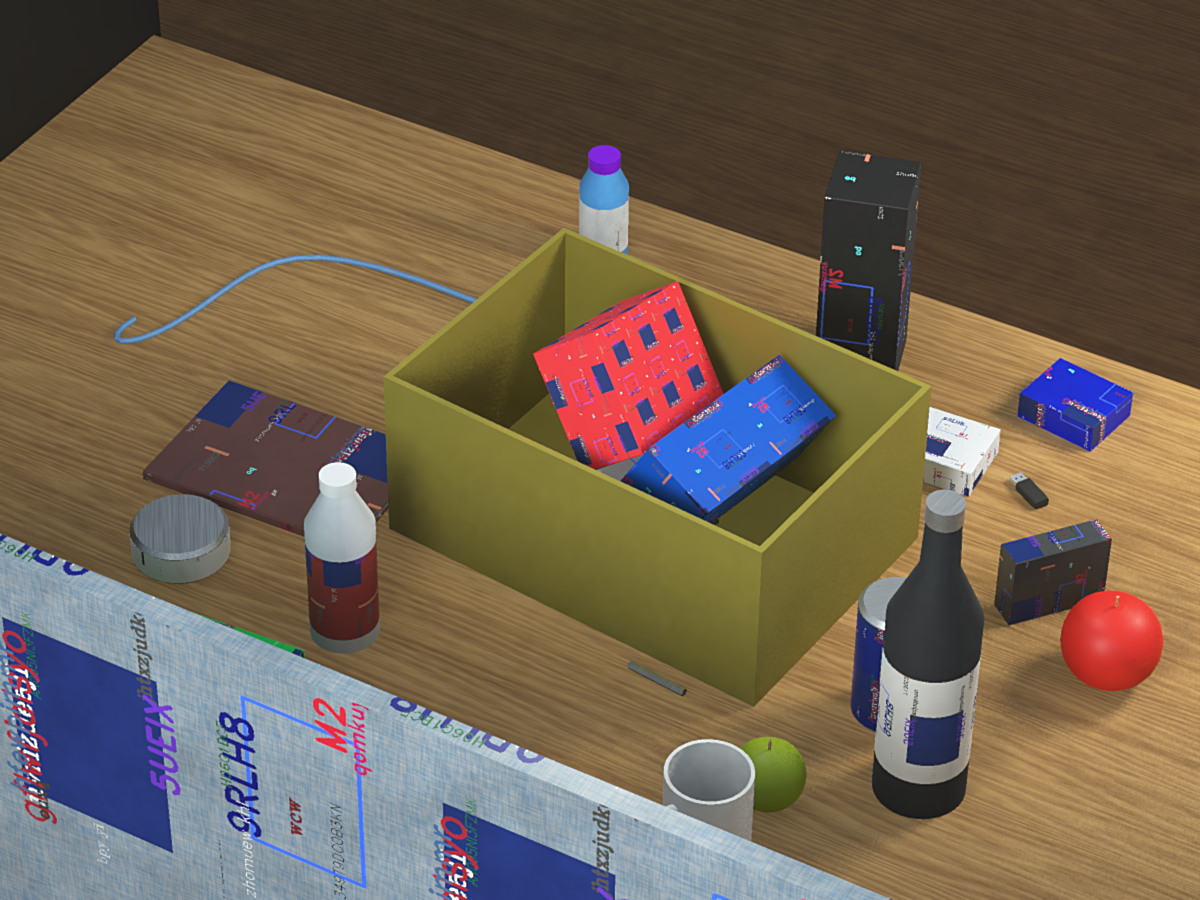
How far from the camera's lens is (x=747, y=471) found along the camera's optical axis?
295.5 centimetres

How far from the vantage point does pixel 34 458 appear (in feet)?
10.39

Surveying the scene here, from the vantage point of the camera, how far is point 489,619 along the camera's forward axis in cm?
301.2

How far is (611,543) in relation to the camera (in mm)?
2930

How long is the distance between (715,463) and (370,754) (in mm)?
538

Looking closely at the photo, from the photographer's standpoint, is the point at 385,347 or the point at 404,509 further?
the point at 385,347

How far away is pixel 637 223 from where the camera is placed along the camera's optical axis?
135.66 inches

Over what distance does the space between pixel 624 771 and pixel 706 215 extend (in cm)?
208.7

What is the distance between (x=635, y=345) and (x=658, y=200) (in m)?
1.94

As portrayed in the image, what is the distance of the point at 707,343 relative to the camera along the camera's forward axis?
3115 mm

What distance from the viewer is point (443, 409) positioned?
296.6 centimetres

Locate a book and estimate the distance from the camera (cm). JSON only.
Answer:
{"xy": [268, 457], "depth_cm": 315.7}

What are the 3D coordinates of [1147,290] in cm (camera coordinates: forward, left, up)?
(475.7, -73.2, 21.3)

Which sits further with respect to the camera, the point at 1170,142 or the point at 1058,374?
the point at 1170,142

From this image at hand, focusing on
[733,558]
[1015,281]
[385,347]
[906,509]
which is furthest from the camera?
[1015,281]

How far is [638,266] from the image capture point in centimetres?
311.5

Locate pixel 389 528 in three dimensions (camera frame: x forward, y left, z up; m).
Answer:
(3.099, 0.183, -0.068)

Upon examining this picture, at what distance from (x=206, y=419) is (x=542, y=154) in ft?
6.06
